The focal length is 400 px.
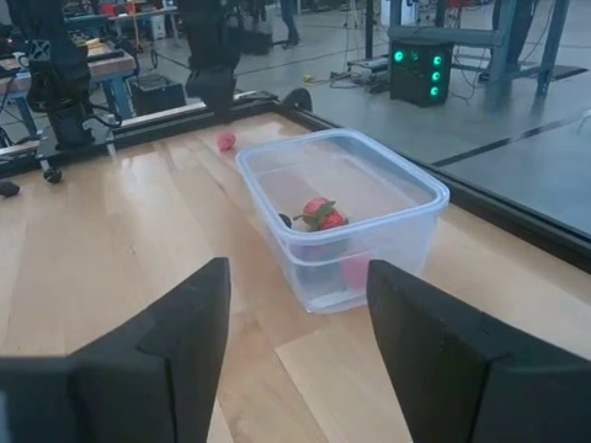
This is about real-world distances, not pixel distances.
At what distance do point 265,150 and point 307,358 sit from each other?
195mm

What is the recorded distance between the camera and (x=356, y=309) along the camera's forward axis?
0.314 metres

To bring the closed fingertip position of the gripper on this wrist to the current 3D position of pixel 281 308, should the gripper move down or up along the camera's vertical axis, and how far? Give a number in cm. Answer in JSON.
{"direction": "down", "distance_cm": 5.1}

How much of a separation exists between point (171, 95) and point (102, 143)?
2024 millimetres

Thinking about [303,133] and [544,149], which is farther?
[544,149]

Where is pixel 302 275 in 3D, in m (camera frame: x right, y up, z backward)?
(0.004, -0.036, -0.272)

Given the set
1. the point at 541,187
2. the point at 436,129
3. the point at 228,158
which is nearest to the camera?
the point at 228,158

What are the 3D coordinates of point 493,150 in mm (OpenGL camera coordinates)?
(1276, 460, -2702)

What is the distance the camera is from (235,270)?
1.193 feet

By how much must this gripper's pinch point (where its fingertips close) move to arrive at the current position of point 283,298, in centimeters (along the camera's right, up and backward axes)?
(-1.2, -4.5, -21.9)

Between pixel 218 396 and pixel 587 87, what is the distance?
438.8cm

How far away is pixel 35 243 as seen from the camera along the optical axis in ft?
1.399

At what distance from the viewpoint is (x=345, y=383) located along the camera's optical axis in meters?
0.259

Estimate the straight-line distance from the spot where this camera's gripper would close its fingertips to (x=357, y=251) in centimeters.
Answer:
16.2

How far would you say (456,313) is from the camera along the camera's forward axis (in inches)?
3.01

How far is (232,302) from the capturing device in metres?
0.328

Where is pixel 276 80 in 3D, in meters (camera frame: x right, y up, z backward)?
(-0.204, 1.468, -4.173)

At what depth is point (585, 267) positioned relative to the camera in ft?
1.118

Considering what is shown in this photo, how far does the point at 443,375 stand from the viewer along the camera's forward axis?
0.236ft

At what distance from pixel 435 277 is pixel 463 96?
382.9 centimetres

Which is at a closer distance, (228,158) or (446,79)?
(228,158)

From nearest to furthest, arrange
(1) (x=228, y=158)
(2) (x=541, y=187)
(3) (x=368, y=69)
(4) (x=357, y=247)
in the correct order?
1. (4) (x=357, y=247)
2. (1) (x=228, y=158)
3. (2) (x=541, y=187)
4. (3) (x=368, y=69)

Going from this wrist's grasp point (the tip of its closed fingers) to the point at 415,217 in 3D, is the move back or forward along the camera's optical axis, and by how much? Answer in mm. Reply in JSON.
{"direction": "forward", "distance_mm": 157}

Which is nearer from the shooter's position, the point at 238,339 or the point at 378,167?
the point at 238,339

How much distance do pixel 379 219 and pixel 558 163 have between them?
2.705 m

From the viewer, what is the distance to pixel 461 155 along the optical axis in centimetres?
269.1

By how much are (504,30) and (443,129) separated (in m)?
0.913
